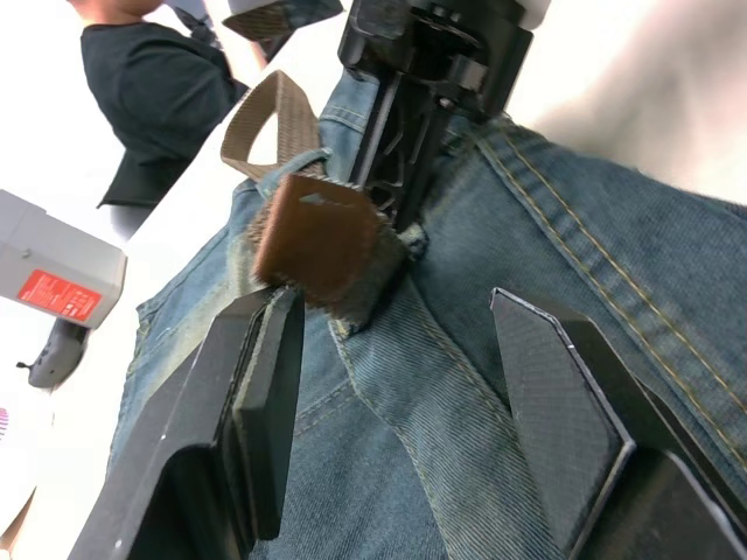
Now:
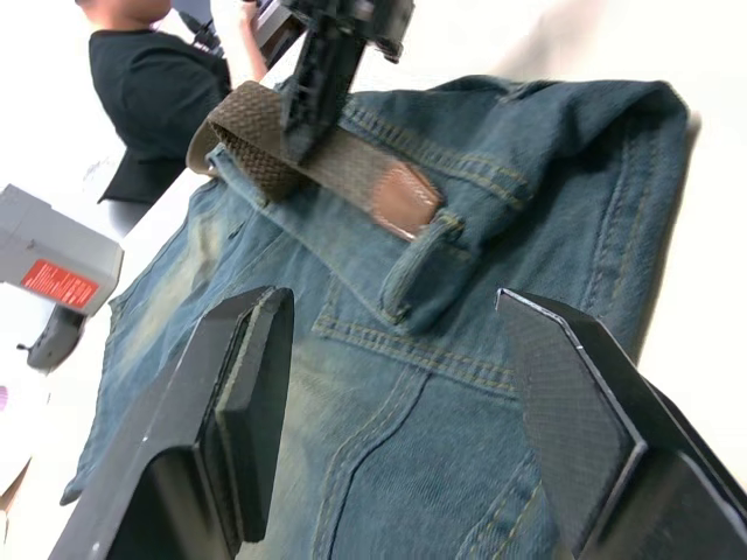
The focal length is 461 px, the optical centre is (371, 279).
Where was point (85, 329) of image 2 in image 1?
[89, 343]
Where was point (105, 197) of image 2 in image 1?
[105, 202]
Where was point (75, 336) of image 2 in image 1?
[78, 351]
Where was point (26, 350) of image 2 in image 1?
[26, 368]
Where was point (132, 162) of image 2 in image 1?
[132, 164]
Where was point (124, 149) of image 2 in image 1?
[123, 151]
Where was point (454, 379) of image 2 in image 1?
hidden
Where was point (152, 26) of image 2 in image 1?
[144, 18]
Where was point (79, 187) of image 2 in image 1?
[77, 191]
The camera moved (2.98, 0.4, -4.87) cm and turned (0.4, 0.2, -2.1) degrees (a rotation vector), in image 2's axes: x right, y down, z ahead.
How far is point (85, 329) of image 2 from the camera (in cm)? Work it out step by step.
Match in image 1: (89, 343)
Lens distortion: small
Without the rotation = (89, 343) rotated by (-0.4, -0.2, 2.1) degrees = (84, 336)
Disparity in y = 336 − 329 = 7 px, too small to triangulate
Depth ≈ 61.7 cm
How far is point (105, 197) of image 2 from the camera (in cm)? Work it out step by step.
Match in image 1: (105, 202)
Lens distortion: small
Without the rotation = (105, 202) rotated by (-0.4, -0.2, 2.1) degrees = (106, 195)
Disparity in y = 195 − 197 = -2 px, too small to triangulate
Depth ≈ 91.9 cm
